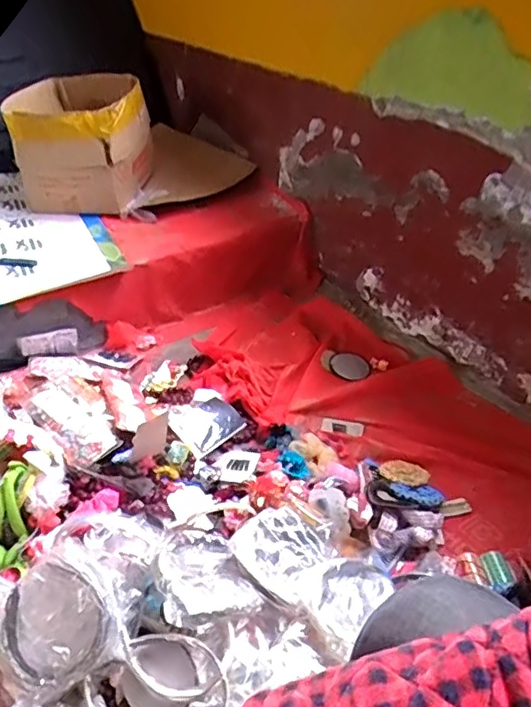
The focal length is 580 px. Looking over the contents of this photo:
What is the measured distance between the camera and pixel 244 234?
1.719m

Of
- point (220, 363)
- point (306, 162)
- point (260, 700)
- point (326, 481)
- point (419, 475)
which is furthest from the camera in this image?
point (306, 162)

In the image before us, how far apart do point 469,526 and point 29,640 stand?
0.716 meters

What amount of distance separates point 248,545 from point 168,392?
568mm

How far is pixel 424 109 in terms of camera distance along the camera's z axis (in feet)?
4.374

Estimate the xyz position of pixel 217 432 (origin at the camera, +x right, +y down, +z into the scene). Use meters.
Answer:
(-0.099, 0.165, 1.193)

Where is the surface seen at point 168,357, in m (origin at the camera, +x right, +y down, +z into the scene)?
(-0.240, 0.011, 1.431)

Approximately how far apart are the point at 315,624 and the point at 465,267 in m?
0.877

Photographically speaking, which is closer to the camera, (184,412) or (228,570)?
(228,570)

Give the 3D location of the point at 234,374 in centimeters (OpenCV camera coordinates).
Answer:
(-7.1, 4.8, 130.4)

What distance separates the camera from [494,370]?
1.297 m

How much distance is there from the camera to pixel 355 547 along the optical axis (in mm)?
900

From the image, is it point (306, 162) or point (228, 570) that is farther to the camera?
point (306, 162)

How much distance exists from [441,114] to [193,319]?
79.2 cm

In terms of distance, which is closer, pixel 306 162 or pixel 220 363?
pixel 220 363

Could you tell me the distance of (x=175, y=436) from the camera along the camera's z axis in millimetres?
1151

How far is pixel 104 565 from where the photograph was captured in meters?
0.808

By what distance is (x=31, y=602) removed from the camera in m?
0.739

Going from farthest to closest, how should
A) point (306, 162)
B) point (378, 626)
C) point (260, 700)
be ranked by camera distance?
point (306, 162) → point (378, 626) → point (260, 700)

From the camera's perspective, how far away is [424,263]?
1.421 metres

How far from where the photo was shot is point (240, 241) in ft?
5.646

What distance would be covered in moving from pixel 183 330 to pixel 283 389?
39.2 centimetres

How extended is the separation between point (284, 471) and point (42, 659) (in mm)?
476
